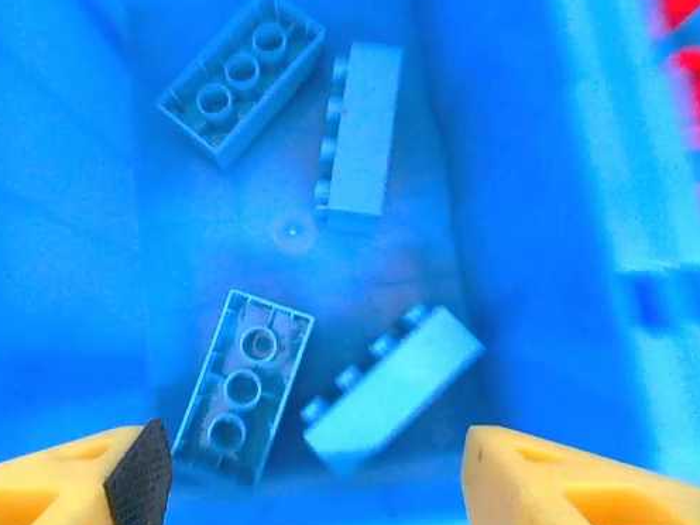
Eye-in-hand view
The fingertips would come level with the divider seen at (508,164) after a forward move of 8.0 cm.
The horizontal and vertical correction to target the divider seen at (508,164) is 5.5 cm right and 2.7 cm up.
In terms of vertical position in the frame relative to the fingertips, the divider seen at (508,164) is further up.
